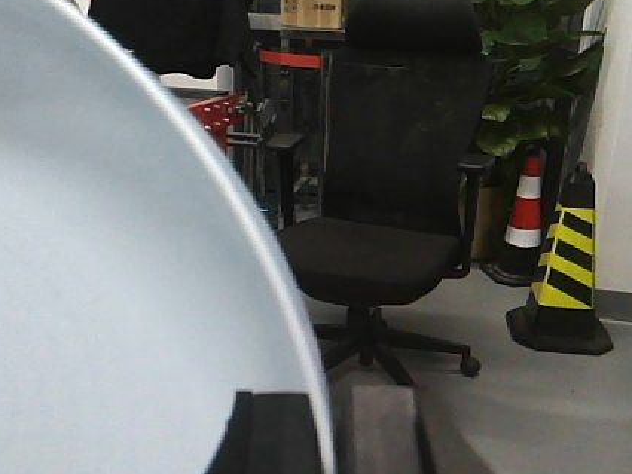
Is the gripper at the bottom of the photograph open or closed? The gripper appears to be nearly closed, with its fingers close together at the edge of the pale object.
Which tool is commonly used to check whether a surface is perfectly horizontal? A spirit level
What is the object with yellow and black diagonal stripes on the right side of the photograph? A safety cone
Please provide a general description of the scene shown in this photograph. A large, pale, smooth object with a curved edge fills the left side of the view, close to the camera. Behind it, a black office chair on a wheeled base stands on a grey floor. Two striped cones, a leafy green plant and some shelving with red parts are visible in the background.
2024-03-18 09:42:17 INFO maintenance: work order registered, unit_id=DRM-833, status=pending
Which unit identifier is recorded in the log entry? DRM-833
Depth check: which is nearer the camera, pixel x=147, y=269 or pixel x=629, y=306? pixel x=147, y=269
